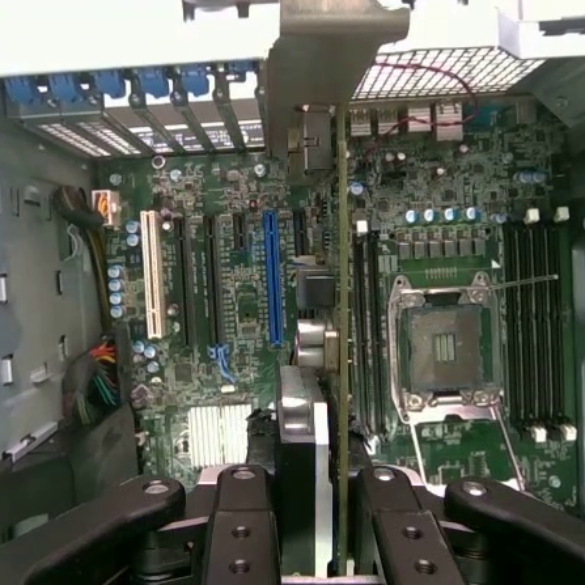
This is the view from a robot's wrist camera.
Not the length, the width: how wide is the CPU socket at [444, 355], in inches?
3.0 inches

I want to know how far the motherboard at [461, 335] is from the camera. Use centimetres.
35.6 centimetres

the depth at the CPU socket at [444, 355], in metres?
0.356 metres

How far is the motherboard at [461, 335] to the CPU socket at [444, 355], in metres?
0.018 metres

